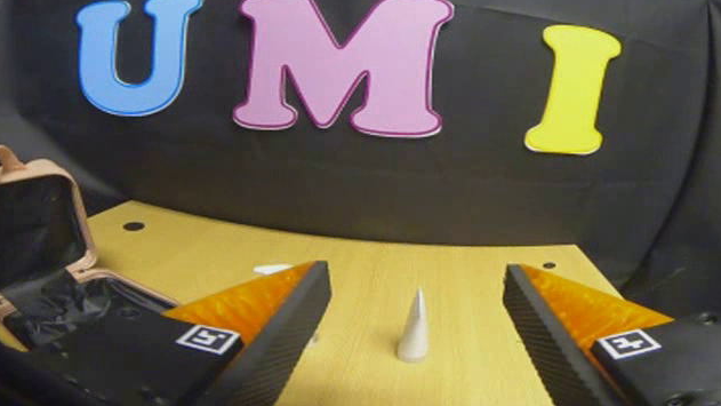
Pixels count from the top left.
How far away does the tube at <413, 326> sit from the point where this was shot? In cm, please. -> 37.7 cm
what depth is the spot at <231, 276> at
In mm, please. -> 608 mm
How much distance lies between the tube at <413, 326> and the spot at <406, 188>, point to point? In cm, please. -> 33.1 cm
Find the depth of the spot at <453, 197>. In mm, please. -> 642 mm
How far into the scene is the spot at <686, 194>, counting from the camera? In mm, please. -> 554 mm
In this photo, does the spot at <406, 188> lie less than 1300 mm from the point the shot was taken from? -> yep
